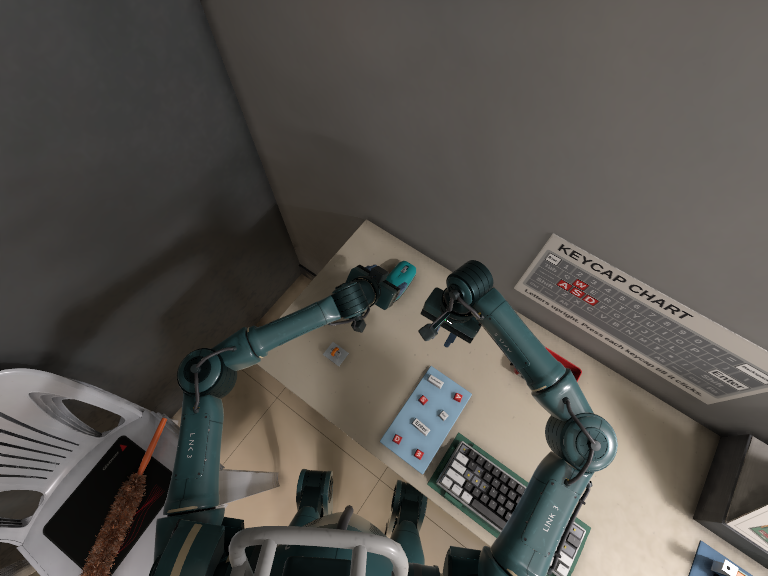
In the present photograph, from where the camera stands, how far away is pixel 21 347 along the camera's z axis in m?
0.946

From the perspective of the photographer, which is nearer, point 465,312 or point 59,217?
point 465,312

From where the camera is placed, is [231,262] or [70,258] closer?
[70,258]

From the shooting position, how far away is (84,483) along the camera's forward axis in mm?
1108

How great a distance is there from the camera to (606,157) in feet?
1.867

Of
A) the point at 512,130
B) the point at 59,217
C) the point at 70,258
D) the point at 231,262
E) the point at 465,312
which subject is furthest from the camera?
the point at 231,262

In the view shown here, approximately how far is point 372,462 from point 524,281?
1.083 metres

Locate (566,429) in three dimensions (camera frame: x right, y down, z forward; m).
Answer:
(0.277, 0.215, 0.615)

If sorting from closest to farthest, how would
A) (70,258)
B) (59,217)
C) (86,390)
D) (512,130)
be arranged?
(512,130) → (59,217) → (70,258) → (86,390)

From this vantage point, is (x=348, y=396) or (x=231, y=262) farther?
(x=231, y=262)

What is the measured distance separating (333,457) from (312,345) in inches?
33.47

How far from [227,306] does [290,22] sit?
1.110 m

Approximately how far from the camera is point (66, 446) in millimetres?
1095

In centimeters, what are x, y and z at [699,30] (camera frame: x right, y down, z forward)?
(31.5, -25.7, 40.5)

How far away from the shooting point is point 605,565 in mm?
810

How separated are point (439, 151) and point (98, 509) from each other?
1253mm

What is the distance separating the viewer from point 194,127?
1012mm

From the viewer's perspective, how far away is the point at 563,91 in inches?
21.04

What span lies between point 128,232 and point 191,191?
195 millimetres

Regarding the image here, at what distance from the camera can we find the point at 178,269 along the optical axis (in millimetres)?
1244

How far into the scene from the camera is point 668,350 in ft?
2.619

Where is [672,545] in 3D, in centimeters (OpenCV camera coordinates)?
(58.7, 52.4, 82.5)

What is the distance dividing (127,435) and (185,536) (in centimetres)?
72.3
